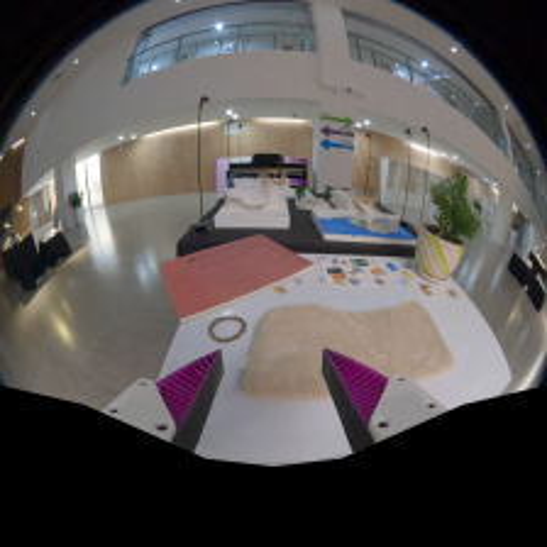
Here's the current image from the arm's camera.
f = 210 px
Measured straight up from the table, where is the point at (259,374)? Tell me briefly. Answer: Its height is 0.021 meters.
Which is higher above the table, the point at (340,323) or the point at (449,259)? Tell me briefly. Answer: It's the point at (449,259).
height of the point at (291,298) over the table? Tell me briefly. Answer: Its height is 0.000 meters.
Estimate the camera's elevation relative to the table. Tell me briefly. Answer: It's 0.298 meters up.
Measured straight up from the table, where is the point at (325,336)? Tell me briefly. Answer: Its height is 0.024 meters.
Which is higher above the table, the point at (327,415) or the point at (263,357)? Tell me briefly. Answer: The point at (263,357) is higher.
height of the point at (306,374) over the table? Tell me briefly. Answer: It's 0.021 meters up.
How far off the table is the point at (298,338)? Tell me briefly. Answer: Its height is 0.022 meters.
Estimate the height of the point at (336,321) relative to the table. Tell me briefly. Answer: It's 0.029 meters up.
